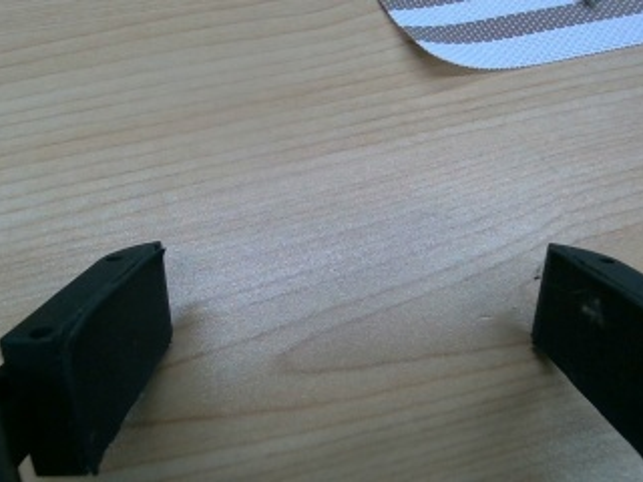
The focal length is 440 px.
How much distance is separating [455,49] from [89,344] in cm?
13.8

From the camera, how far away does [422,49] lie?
0.484 feet

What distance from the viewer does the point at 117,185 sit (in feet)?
0.39

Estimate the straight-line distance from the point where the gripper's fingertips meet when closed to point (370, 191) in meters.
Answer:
0.02

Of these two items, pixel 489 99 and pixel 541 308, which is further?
pixel 489 99

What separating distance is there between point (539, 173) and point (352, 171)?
0.05 meters

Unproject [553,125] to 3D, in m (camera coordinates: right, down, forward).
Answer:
(0.070, -0.035, 0.134)

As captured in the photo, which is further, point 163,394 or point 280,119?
point 280,119

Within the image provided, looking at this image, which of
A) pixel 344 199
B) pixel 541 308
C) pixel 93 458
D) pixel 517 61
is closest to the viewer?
pixel 93 458

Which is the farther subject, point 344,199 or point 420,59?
point 420,59

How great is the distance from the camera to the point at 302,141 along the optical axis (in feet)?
0.42

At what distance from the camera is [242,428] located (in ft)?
0.30

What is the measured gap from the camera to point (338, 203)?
11.8 centimetres

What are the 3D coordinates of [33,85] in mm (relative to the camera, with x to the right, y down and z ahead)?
(-92, -50, 135)

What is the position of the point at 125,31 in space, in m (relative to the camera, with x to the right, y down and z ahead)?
(-0.068, -0.072, 0.148)

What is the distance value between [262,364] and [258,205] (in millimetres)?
42

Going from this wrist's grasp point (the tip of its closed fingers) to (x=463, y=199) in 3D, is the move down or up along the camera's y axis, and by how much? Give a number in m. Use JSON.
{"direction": "up", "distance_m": 0.019}

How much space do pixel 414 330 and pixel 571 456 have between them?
0.133 feet

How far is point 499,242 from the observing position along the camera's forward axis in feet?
0.38

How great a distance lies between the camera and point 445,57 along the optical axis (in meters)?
0.14

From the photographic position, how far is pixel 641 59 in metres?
0.15

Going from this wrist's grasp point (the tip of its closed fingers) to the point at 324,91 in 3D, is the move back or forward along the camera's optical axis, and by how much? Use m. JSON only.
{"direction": "forward", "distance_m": 0.024}

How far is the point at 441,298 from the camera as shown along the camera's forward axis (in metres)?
0.11

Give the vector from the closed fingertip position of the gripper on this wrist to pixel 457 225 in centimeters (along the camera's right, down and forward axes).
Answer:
(2.9, -1.2, 0.3)

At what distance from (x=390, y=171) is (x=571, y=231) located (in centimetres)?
5.0

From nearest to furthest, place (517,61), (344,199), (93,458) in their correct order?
(93,458) → (344,199) → (517,61)
